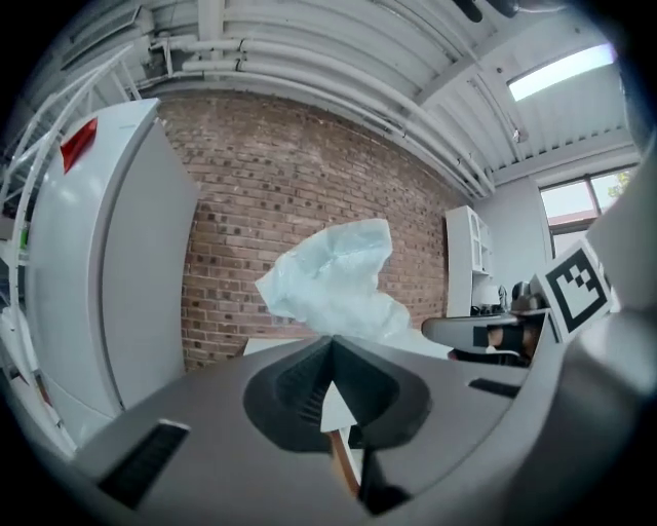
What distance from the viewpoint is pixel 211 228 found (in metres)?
0.694

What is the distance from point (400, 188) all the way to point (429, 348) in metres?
1.262

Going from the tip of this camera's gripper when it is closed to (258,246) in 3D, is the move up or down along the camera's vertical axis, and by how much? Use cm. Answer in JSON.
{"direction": "up", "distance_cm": 14.2}

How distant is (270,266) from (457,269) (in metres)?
1.630

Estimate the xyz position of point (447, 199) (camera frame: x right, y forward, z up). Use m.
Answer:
(1.455, 1.576, 0.777)

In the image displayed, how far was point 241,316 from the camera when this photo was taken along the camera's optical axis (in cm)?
72.4

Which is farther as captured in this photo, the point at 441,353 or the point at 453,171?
the point at 453,171

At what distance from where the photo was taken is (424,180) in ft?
4.633

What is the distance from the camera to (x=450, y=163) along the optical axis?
1.379m

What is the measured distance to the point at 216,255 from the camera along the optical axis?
697mm

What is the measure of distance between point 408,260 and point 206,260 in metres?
1.379

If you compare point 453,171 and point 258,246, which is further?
point 453,171

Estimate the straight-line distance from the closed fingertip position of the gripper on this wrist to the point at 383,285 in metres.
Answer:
1.052

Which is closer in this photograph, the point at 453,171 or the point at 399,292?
the point at 399,292

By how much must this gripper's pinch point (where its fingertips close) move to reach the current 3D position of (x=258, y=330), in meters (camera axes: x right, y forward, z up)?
(-0.388, 0.640, -0.310)

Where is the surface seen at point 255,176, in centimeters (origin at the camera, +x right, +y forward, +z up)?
(-43.3, 79.0, 50.5)

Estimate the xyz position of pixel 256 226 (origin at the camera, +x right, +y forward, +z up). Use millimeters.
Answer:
(-396, 786, 195)

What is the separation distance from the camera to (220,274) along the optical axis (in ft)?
2.296

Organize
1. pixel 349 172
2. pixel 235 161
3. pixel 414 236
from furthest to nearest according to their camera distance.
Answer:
pixel 414 236 → pixel 349 172 → pixel 235 161

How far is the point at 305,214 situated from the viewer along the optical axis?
0.896 metres

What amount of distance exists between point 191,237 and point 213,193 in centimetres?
26.7

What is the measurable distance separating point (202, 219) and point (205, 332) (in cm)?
59.4

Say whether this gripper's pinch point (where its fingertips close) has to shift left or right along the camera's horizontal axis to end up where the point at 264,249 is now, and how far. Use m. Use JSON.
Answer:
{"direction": "left", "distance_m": 0.357}

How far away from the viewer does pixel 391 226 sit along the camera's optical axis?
115.2 centimetres

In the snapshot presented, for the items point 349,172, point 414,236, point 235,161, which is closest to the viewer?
point 235,161

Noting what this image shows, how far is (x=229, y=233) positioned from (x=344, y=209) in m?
0.711

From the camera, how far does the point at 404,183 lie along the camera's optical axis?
4.152ft
